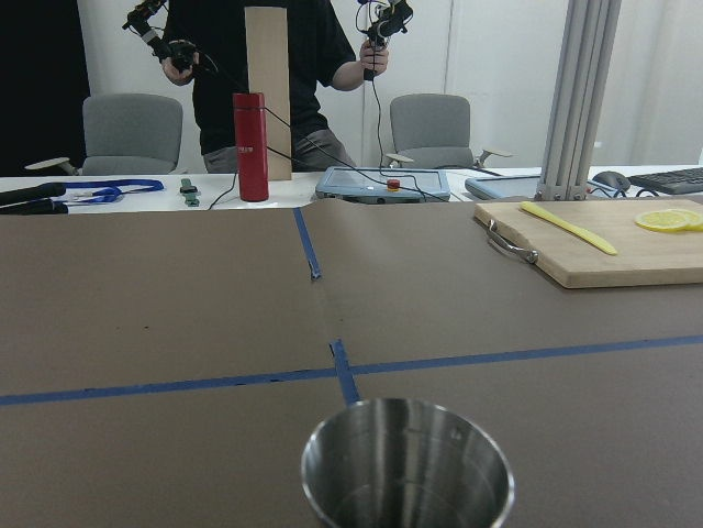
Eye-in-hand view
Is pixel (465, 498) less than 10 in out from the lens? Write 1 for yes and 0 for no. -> 1
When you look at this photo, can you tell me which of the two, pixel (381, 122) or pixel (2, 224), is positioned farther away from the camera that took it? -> Pixel (381, 122).
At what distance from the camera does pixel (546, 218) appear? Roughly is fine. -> Roughly 24 in.
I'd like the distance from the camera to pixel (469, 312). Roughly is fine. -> Roughly 17 in.
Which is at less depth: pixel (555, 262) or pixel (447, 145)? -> Pixel (555, 262).
